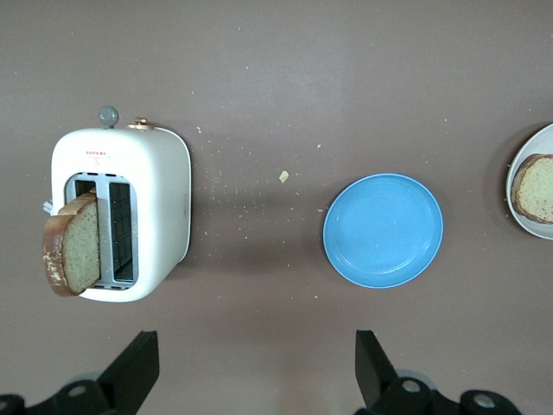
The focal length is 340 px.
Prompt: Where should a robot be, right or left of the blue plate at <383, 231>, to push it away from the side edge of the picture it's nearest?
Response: Right

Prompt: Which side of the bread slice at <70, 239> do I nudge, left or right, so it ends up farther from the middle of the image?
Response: Right

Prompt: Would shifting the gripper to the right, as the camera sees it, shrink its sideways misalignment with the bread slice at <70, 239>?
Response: No

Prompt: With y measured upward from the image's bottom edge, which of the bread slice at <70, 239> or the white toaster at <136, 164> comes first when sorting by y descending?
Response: The white toaster

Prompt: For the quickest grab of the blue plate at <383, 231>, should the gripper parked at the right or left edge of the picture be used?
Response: Right

